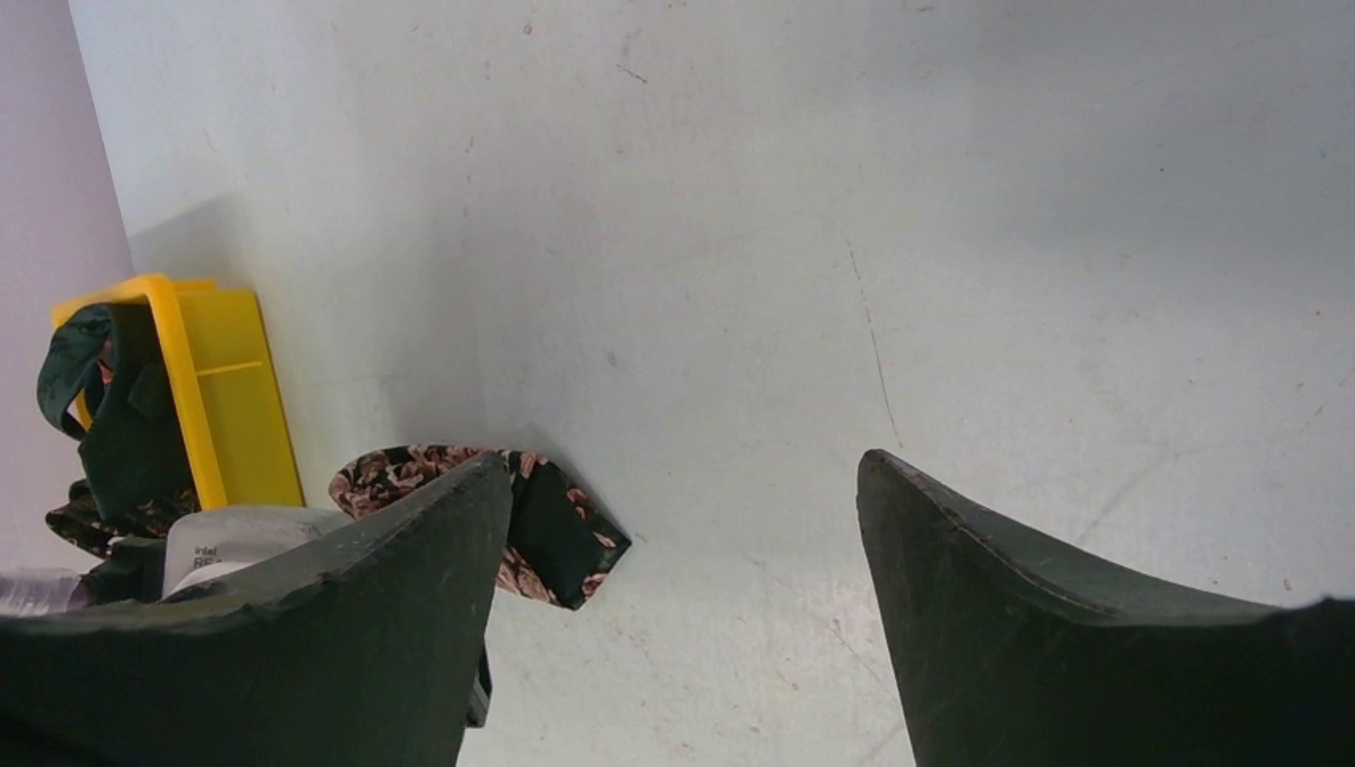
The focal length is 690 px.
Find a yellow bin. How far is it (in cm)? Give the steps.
Position in the image: (210, 323)
Opposite edges: (146, 275), (199, 500)
Size in the image = √((199 − 146)² + (500 − 275)²) = 231 px
True size ≈ 14.0 cm
Distance from the camera = focal length × true size / size in the image = 690 × 14.0 / 231 = 41.8 cm
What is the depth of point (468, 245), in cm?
32.1
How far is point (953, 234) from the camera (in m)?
0.196
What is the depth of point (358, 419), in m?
0.414
